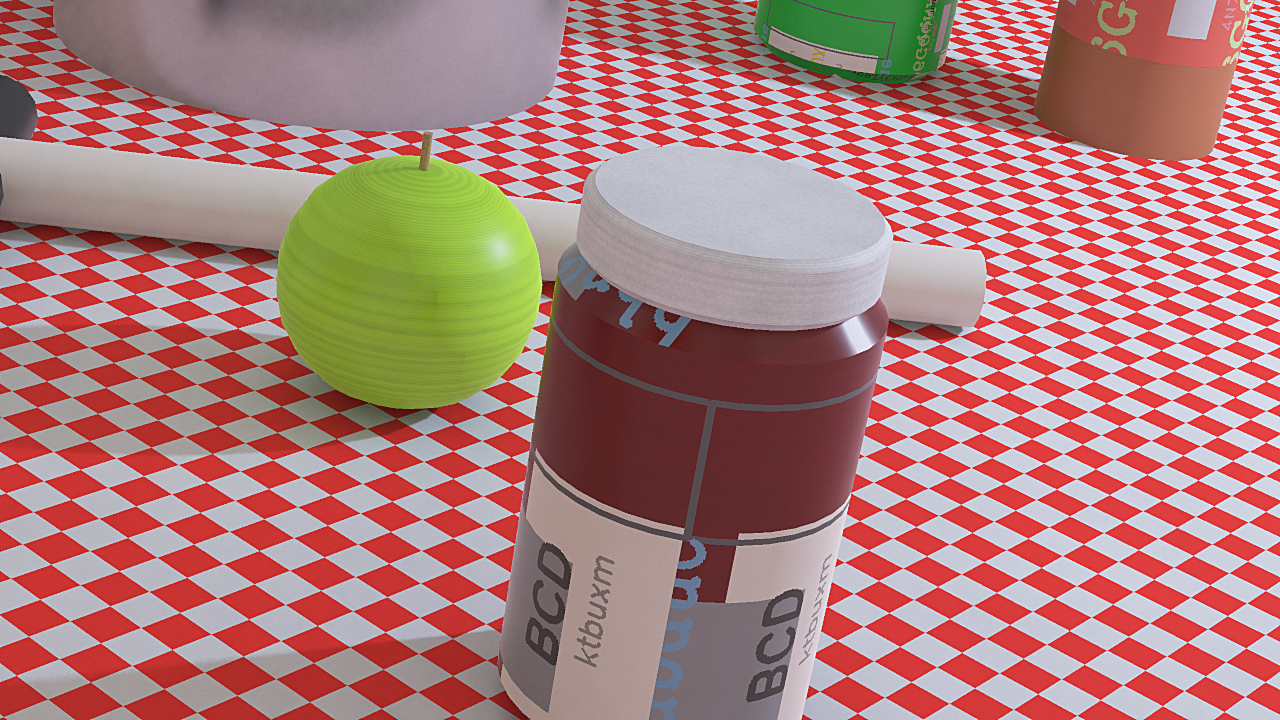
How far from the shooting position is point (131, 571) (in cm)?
53.2

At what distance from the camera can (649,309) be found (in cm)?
44.9

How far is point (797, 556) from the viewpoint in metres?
0.471

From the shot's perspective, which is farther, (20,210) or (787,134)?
(787,134)

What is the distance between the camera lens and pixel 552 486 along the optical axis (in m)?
0.473

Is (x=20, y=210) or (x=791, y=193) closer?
(x=791, y=193)

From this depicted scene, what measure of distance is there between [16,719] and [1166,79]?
1.932 feet

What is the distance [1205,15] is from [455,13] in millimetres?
303

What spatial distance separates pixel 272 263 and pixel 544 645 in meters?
0.253

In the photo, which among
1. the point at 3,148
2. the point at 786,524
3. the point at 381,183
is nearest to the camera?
the point at 786,524

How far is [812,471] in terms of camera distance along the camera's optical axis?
46.2 cm

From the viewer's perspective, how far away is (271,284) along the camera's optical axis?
68.8cm

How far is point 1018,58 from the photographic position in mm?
1038

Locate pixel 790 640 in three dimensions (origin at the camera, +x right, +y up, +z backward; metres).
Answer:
(0.031, -0.058, -0.482)

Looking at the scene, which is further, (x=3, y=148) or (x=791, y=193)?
(x=3, y=148)

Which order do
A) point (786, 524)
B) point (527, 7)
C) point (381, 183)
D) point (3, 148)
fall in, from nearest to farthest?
1. point (786, 524)
2. point (381, 183)
3. point (3, 148)
4. point (527, 7)

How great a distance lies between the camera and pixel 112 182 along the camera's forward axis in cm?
68.8

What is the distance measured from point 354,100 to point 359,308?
0.783 ft

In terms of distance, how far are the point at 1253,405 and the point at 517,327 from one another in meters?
0.251

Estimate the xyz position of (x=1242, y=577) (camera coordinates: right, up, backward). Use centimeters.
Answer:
(16.0, -5.8, -61.5)

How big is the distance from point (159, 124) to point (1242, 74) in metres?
0.527

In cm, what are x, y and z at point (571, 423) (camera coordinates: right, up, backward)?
(-1.4, -1.3, -46.4)

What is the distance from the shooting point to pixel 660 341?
17.53 inches
